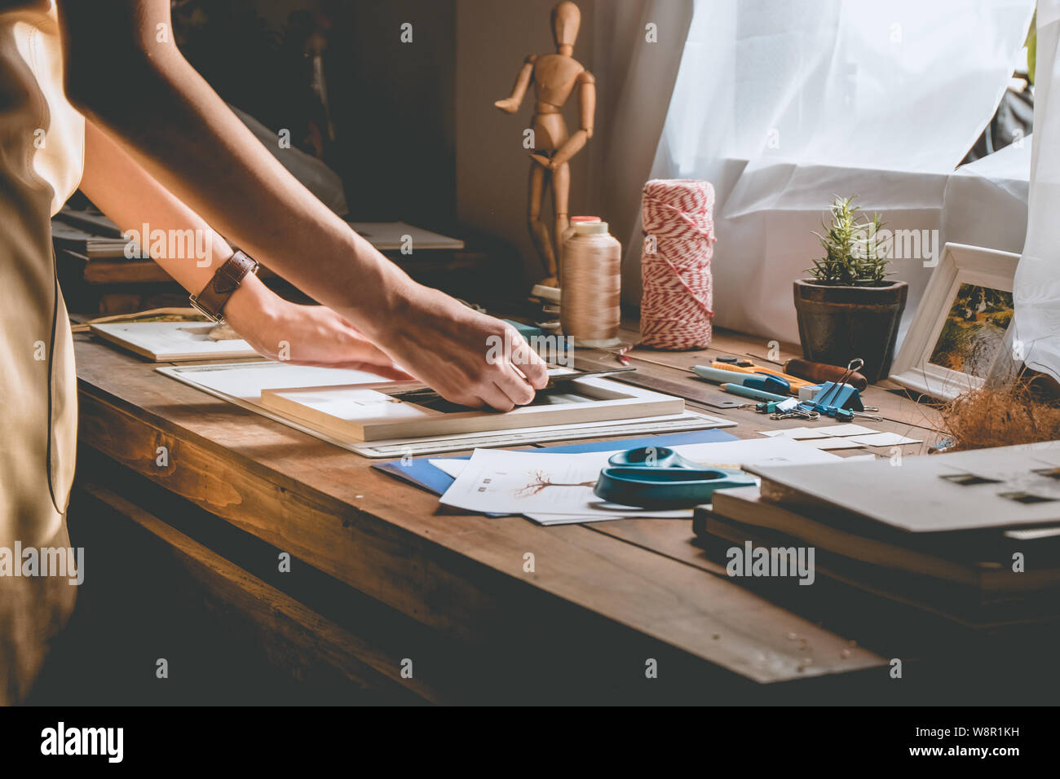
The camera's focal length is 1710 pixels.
[request] Depth estimate for the teal scissors, please. No need to be exact.
[reply] approx. 3 ft
[request] what is distance of the spool of thread located at x=677, y=264 to the camera
No need to be exact.
[reply] approx. 5 ft
[request] is the spool of thread located at x=677, y=264 thinner than 0.4 ft across
(yes/no)
[reply] yes
